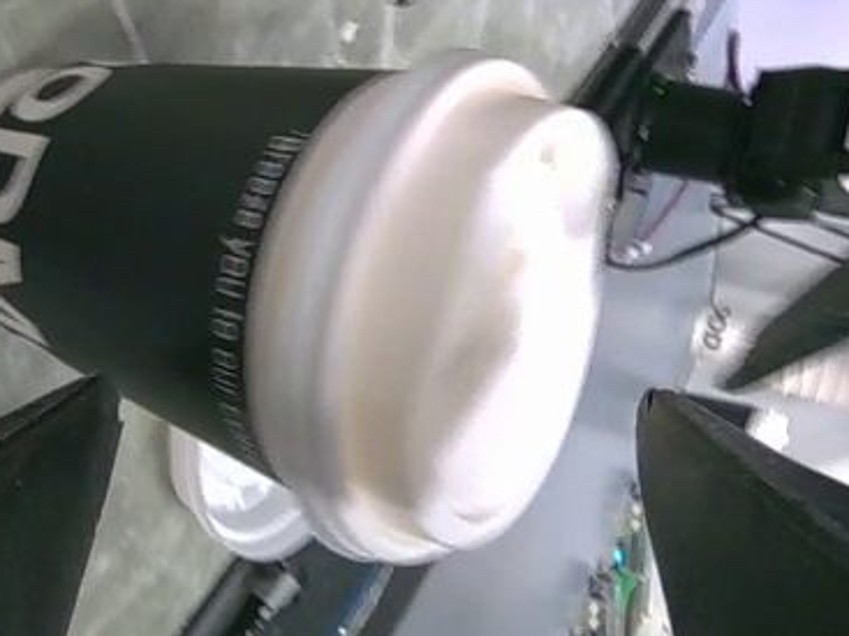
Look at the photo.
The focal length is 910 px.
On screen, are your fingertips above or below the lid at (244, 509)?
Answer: above
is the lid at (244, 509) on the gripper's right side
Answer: no
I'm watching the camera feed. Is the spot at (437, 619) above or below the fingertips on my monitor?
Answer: below
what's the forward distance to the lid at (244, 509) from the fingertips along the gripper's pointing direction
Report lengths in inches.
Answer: 2.0 in
